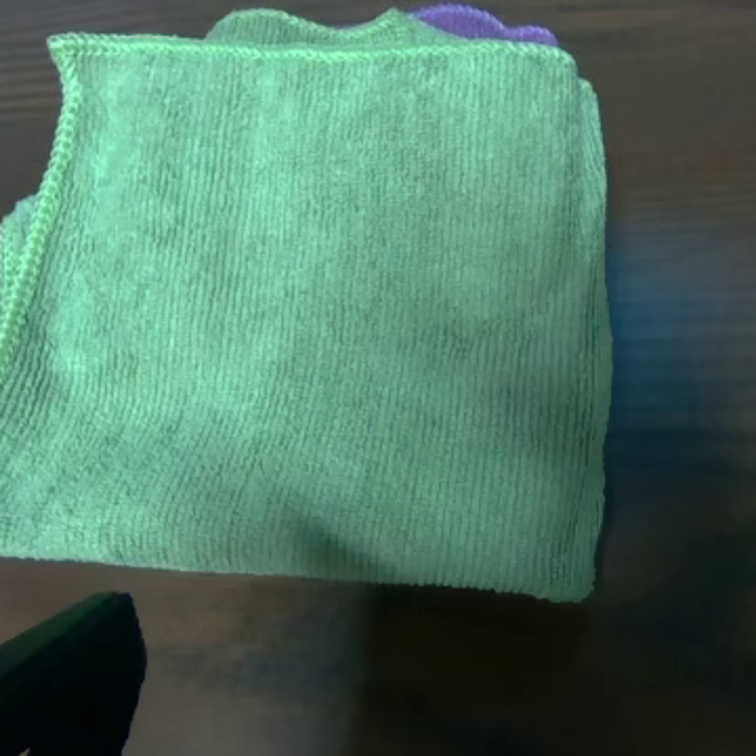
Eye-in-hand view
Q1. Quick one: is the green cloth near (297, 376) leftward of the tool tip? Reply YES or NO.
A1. YES

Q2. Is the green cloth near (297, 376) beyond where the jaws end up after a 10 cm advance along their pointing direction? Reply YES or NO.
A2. NO

